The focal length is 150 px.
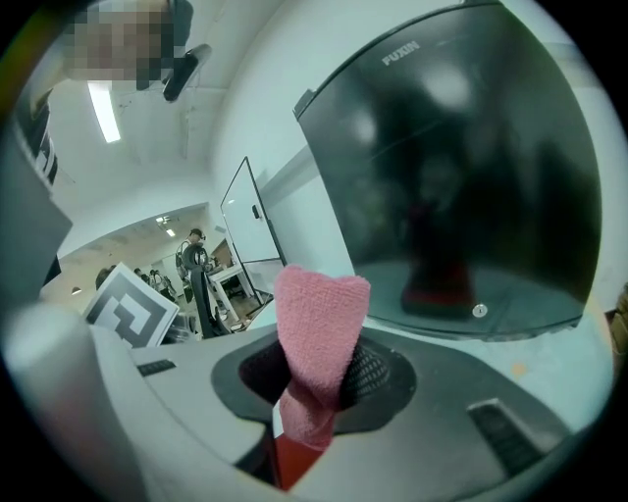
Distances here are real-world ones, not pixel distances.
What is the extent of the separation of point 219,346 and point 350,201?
9.03 inches

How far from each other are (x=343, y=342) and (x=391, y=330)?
26.5 centimetres

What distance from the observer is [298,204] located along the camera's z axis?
3.958 feet

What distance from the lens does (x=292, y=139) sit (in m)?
0.822

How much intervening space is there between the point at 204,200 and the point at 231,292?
1942 mm

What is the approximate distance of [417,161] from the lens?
134 mm

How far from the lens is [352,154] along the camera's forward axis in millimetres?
185

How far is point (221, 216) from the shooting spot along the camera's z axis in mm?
2481

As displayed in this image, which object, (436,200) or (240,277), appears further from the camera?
(240,277)

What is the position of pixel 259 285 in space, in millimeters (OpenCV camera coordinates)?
(-1009, 673, 2538)

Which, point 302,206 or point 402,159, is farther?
point 302,206

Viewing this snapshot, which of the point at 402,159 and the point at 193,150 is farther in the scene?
the point at 193,150

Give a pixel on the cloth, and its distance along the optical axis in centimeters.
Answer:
[319,323], 6.1 centimeters

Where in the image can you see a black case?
(461, 166)

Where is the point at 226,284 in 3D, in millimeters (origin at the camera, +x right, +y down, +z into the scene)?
(-1875, 762, 2792)

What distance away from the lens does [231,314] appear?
2.180 meters

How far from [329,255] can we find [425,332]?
964 millimetres

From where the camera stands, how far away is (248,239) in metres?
1.465

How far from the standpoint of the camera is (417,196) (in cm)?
15.0
